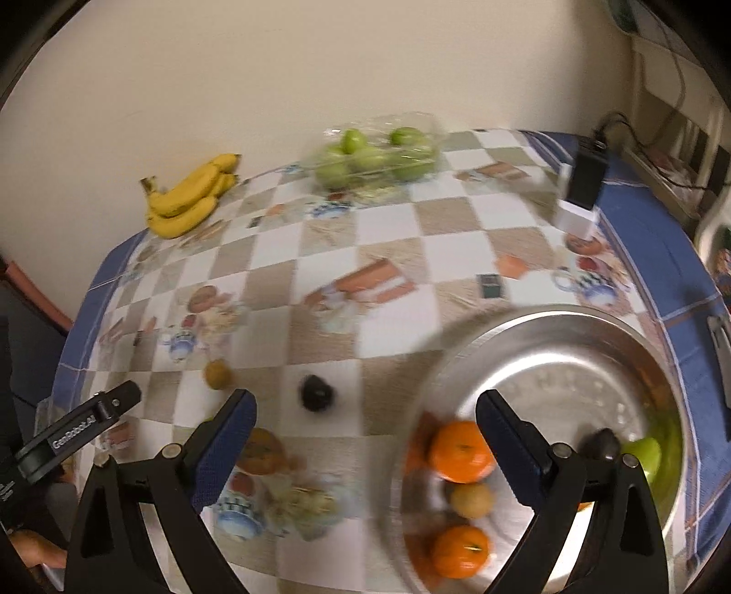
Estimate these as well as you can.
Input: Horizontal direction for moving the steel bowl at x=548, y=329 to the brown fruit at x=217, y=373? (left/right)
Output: left
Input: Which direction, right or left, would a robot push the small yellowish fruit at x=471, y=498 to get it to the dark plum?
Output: left
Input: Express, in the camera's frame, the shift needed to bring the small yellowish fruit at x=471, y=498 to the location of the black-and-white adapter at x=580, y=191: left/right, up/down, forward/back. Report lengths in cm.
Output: right: 15.5, up: 23.6 and forward: 6.9
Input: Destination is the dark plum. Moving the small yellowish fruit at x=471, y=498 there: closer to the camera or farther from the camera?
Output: farther
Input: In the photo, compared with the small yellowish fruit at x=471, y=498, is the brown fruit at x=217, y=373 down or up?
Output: up
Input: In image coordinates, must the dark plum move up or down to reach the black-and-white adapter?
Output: up
